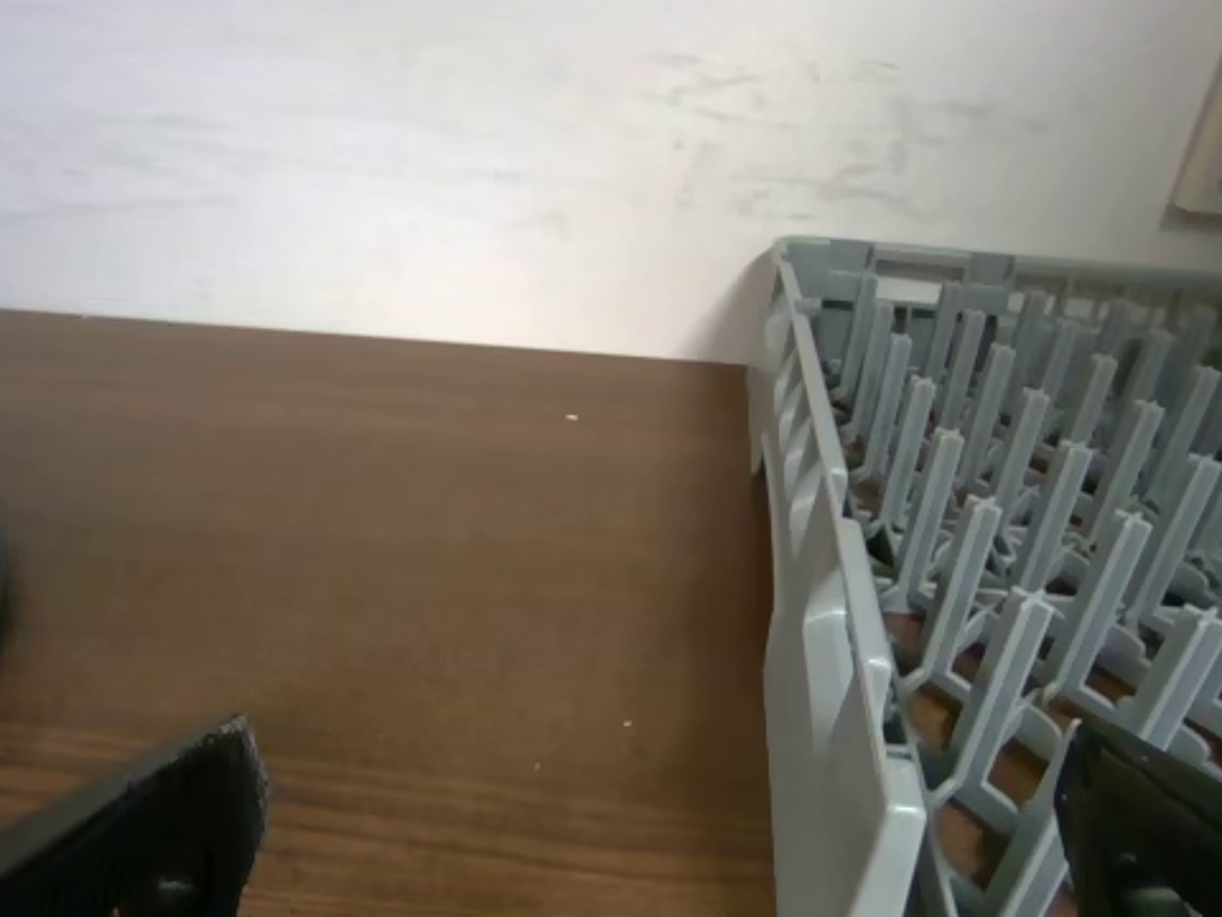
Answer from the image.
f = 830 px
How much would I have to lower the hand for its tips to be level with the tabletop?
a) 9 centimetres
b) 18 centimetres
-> b)
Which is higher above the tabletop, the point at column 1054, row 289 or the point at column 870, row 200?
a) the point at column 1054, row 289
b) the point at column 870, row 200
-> b)
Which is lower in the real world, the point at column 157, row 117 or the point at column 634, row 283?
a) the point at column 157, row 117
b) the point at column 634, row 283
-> b)
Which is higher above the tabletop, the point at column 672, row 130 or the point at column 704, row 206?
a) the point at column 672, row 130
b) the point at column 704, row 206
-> a)
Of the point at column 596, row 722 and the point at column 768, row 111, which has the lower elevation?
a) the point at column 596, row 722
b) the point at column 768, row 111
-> a)
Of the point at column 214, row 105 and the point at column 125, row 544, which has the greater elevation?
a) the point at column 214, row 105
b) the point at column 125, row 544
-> a)
